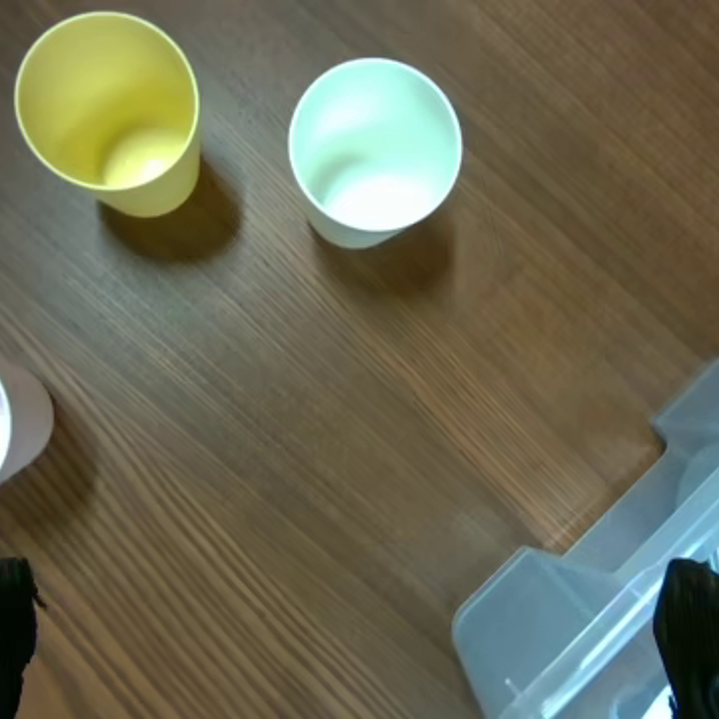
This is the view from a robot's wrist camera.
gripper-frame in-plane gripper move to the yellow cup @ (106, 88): Left 119mm, up 53mm
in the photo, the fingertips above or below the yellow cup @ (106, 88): Below
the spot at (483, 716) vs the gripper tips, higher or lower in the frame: Lower
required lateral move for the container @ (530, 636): Right
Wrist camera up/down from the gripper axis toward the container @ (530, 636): Down
